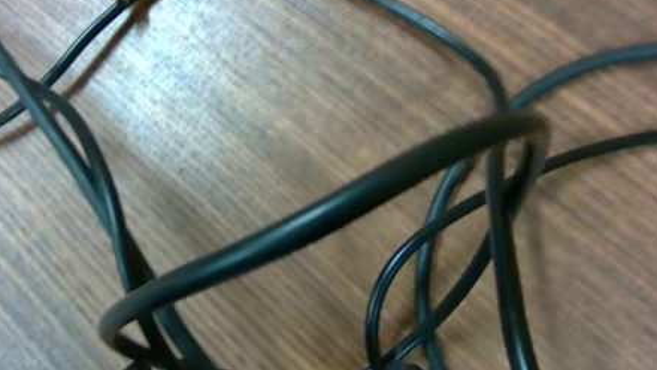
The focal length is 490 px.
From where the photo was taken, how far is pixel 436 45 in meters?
0.144

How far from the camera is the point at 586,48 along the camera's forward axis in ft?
0.462

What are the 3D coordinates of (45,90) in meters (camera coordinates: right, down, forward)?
(-0.090, -0.030, 0.146)

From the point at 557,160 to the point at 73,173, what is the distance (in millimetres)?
132

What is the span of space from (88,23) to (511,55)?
0.132 metres

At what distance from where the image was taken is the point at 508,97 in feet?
0.458

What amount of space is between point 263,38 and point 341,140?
41 millimetres

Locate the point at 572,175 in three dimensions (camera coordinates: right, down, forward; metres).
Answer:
(0.063, -0.002, 0.134)

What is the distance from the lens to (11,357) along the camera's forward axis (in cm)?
13.6

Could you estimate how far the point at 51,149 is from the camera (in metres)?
0.148

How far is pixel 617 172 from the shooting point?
0.438ft

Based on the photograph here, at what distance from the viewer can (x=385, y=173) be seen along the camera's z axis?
60 mm

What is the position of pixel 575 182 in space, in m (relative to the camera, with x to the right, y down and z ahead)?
(0.064, 0.000, 0.134)

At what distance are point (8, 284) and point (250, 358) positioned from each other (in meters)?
0.081

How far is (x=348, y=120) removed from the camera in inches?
5.59

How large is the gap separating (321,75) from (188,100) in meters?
0.041

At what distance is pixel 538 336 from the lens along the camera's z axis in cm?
12.7

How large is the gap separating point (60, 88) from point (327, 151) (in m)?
0.091
